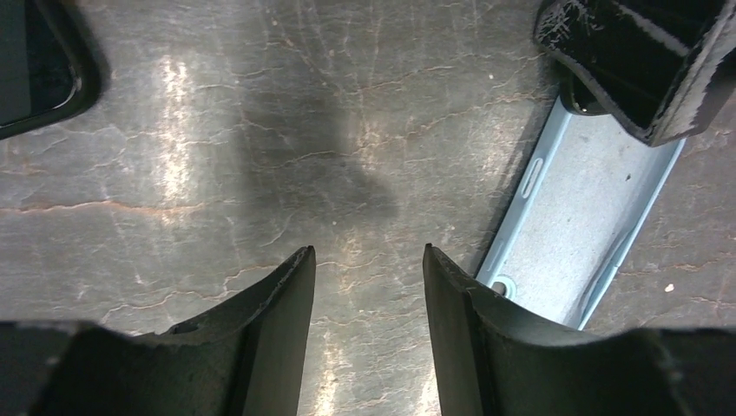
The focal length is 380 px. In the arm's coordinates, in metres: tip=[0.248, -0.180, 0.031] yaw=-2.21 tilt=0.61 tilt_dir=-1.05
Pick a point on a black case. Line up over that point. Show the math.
Black case: at (34, 123)
Spot straight below the gripper: (356, 234)
Offset right in the picture ~ -0.104 m
Offset up in the picture ~ 0.053 m
Picture right, in the arm's axes = (cos(yaw), sin(yaw)) = (cos(-2.21), sin(-2.21)) = (-0.597, -0.803)
Picture up, in the arm's axes = (-sin(yaw), cos(yaw)) = (0.803, -0.597)
Move = offset right * picture right + offset up * picture up = -0.104 * (-0.597, -0.803) + 0.053 * (0.803, -0.597) = (0.105, 0.052) m
Target = tip + move = (0.248, -0.180) + (0.105, 0.052) = (0.353, -0.128) m
Distance to move = sqrt(0.105**2 + 0.052**2) = 0.117 m
Lined up already (within 0.02 m)? 0.117 >= 0.02, so no
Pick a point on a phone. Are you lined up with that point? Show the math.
Phone: at (49, 75)
Spot straight below the gripper: (356, 234)
Offset right in the picture ~ -0.097 m
Offset up in the picture ~ 0.067 m
Picture right, in the arm's axes = (cos(yaw), sin(yaw)) = (cos(-2.21), sin(-2.21)) = (-0.597, -0.803)
Picture up, in the arm's axes = (-sin(yaw), cos(yaw)) = (0.803, -0.597)
Move = offset right * picture right + offset up * picture up = -0.097 * (-0.597, -0.803) + 0.067 * (0.803, -0.597) = (0.112, 0.038) m
Target = tip + move = (0.248, -0.180) + (0.112, 0.038) = (0.360, -0.142) m
Distance to move = sqrt(0.112**2 + 0.038**2) = 0.118 m
Lined up (within 0.02 m)? 0.118 >= 0.02, so no
